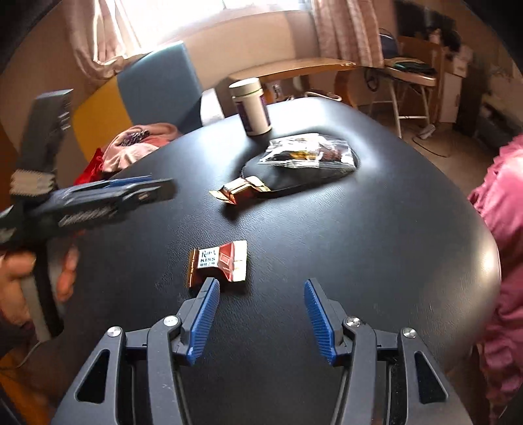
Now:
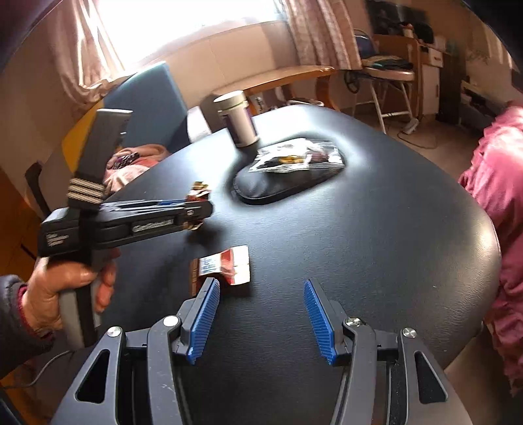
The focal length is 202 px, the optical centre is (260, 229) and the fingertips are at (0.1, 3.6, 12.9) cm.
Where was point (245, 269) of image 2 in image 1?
[245, 265]
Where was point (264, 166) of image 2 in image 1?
[274, 159]
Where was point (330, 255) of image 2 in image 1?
[333, 256]
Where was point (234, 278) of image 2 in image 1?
[232, 274]
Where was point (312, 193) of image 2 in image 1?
[319, 192]
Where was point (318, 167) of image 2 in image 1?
[329, 166]
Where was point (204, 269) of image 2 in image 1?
[202, 261]
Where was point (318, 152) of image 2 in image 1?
[331, 150]
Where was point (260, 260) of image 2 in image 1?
[260, 256]
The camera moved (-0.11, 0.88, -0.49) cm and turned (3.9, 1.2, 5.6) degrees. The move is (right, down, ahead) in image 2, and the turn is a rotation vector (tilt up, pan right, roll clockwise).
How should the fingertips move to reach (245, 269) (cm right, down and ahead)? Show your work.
In image 1: (245, 265)
Lens distortion: small
With the camera's turn undone = (245, 265) rotated by (-3.9, -1.2, -5.6) degrees = (245, 281)
Shift in y = 281 − 269 = 12 px
Pixels from centre = 281 − 229 = 52 px
Depth = (focal length × move down − pixels from centre × move ahead) ÷ shift = (202 × 0.88 − 52 × (-0.49)) ÷ 12 = (177.76 − (-25.48)) ÷ 12 = 203.24 ÷ 12 = 16.9 cm
Right of the camera = (x − centre x) × depth ÷ focal length = (245 − 260) × 16.9 ÷ 202 = -1.3 cm
Down from the camera = (y − centre y) × depth ÷ focal length = (269 − 229) × 16.9 ÷ 202 = 3.3 cm
From the fingertips = (right, down, depth) − fingertips = (-1.3, 3.3, 16.9) − (0.1, 3.6, 12.9) = (-1.4, -0.3, 4.0) cm
Would the fingertips close on that exact spot? no
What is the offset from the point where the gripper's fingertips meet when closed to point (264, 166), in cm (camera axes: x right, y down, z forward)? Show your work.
In image 1: (274, 159)
Lens distortion: small
With the camera's turn undone = (274, 159) rotated by (-3.9, -1.2, -5.6) degrees = (263, 173)
Shift in y = 173 − 166 = 7 px, too small to triangulate
Depth ≈ 24.7 cm
Right of the camera ≈ 0.5 cm
Down from the camera ≈ -8.0 cm
From the fingertips = (right, down, depth) − fingertips = (0.5, -8.0, 24.7) − (0.1, 3.6, 12.9) = (0.4, -11.6, 11.8) cm
Would the fingertips close on that exact spot? no
